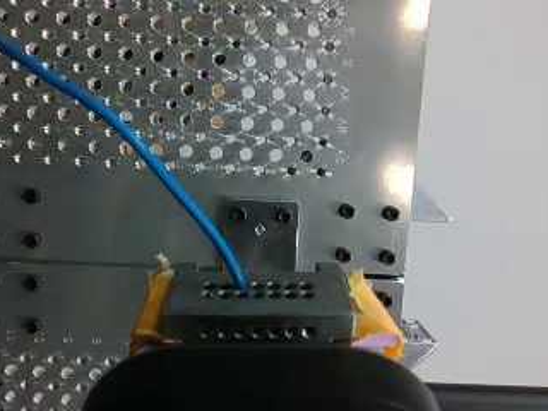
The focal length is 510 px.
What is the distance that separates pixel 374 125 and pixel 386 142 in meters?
0.014

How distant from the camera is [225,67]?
1.097 feet

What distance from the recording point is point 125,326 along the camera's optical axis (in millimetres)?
354

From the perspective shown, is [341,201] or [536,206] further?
[536,206]

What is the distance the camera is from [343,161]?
34.6 centimetres

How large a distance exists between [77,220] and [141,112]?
0.278ft

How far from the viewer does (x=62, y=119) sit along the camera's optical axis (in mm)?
335

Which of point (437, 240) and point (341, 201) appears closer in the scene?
point (341, 201)

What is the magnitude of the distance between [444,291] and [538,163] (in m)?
0.112

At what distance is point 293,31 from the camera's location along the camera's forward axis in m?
0.334

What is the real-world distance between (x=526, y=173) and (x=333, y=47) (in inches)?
6.47

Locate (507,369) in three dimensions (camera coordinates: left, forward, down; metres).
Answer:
(-0.183, 0.412, 0.128)

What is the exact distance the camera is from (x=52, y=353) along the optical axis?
0.354 meters

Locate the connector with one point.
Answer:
[261, 300]

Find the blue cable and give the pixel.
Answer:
(132, 141)

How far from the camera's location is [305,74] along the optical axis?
33.7 centimetres

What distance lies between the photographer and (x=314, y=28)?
0.334m

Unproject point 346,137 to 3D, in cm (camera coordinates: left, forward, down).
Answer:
(-4.8, 34.4, -4.4)
